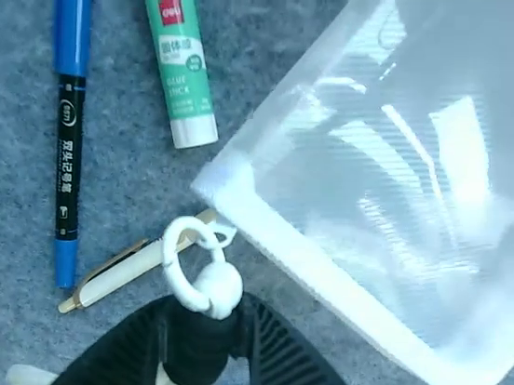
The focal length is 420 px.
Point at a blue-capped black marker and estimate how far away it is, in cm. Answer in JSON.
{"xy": [69, 139], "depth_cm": 18.4}
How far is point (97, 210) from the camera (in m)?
0.204
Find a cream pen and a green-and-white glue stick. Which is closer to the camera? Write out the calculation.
Cream pen: at (128, 273), depth ≈ 20.5 cm
Green-and-white glue stick: at (181, 75), depth ≈ 17.2 cm
Depths: 17.2 < 20.5
Answer: green-and-white glue stick
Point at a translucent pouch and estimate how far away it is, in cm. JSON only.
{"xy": [384, 186], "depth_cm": 19.9}
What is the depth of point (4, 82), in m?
0.188
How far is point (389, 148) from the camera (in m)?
0.194
